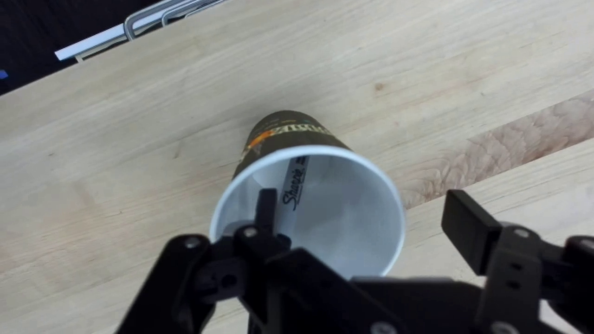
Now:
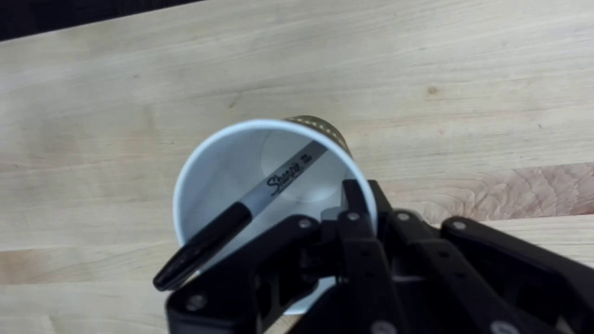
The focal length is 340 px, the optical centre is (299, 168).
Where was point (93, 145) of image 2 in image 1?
[24, 242]
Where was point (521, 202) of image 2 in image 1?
[481, 166]
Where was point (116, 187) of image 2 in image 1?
[69, 276]
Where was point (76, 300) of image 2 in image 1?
out of view
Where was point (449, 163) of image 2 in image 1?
[411, 150]
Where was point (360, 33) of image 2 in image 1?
[294, 47]
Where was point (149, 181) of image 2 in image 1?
[106, 259]
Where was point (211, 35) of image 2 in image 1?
[128, 88]
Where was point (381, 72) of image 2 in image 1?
[325, 81]
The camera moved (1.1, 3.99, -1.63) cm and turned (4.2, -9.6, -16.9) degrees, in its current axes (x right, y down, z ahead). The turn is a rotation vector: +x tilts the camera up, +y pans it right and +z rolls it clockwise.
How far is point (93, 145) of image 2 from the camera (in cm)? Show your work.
Match in image 1: (24, 242)
Lens distortion: small
Corrected for the turn = (24, 242) rotated by (-4.2, 9.6, 16.9) degrees = (94, 191)
Shift in y = 191 - 145 = 46 px
Pixels from centre = 191 - 168 = 23 px
Depth = (focal length * move down - pixels from centre * move ahead) / shift = (340 * 3.99 - 23 * (-1.63)) / 46 = (1356.6 - (-37.49)) / 46 = 1394.09 / 46 = 30.3 cm
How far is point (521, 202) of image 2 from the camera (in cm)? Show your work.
Match in image 1: (481, 166)
Lens distortion: small
Corrected for the turn = (481, 166) rotated by (-4.2, 9.6, 16.9) degrees = (551, 261)
Shift in y = 261 - 202 = 59 px
Pixels from centre = 261 - 168 = 93 px
Depth = (focal length * move down - pixels from centre * move ahead) / shift = (340 * 3.99 - 93 * (-1.63)) / 59 = (1356.6 - (-151.59)) / 59 = 1508.19 / 59 = 25.6 cm
